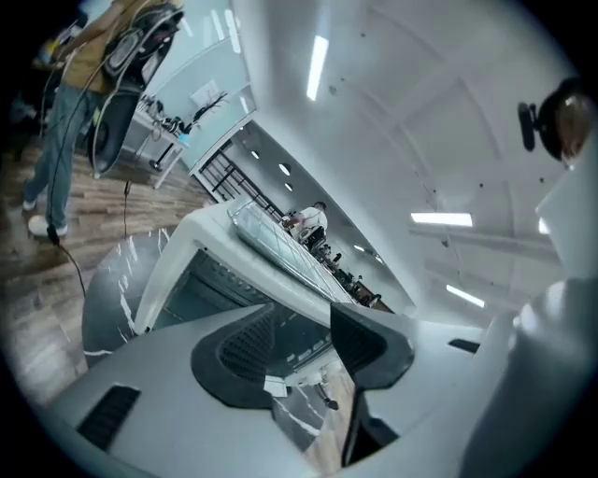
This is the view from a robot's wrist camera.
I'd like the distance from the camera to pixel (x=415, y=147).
199 cm.
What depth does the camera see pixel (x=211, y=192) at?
302 cm.
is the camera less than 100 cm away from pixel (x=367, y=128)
Nope.
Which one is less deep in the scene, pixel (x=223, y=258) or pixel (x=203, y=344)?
Pixel (x=203, y=344).
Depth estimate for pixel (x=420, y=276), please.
393 cm.
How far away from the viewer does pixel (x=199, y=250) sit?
12 cm.
